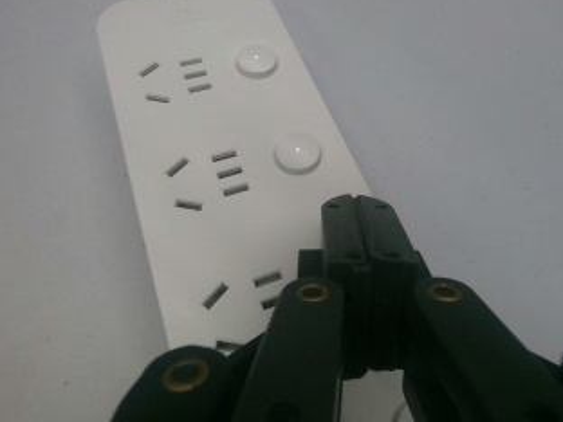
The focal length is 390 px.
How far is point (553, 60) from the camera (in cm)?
20.4
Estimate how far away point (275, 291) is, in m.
0.10
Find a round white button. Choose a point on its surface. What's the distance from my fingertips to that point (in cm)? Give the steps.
Where the fingertips would meet: at (340, 228), depth ~ 11.2 cm
Round white button: at (298, 148), depth ~ 12.3 cm
Forward = object depth - fingertip depth = 12.3 - 11.2 = 1.1 cm
Right of the fingertips ~ -1.2 cm
Down from the fingertips ~ -2.4 cm
Distance = sqrt(forward**2 + right**2 + down**2) = sqrt(1.1**2 + (-1.2)**2 + (-2.4)**2) = 2.9 cm
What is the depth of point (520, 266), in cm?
14.8
